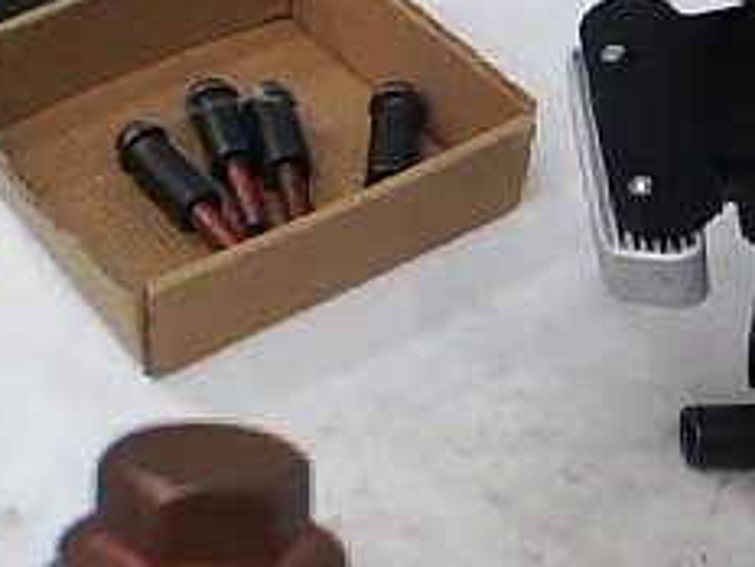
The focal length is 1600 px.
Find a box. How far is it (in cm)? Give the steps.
Position in the image: (265, 4)
Edge pixels: (28, 224), (440, 28)
Apparent size = √((440 - 28)² + (224 - 28)²) = 456 px
Physical size ≈ 16.6 cm
Depth = focal length · physical size / apparent size = 1600 · 16.6 / 456 = 58.2 cm
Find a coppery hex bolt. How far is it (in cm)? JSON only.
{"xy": [200, 536], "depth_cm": 10.5}
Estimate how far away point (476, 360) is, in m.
0.509
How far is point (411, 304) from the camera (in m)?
0.529
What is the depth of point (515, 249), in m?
0.546
